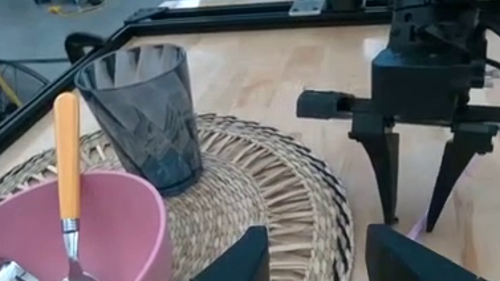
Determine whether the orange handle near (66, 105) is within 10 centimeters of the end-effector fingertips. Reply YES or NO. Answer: NO
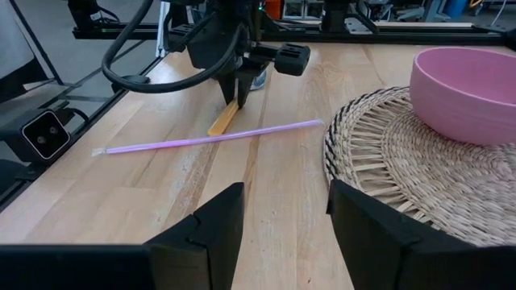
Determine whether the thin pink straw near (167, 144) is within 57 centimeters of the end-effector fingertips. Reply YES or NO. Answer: YES
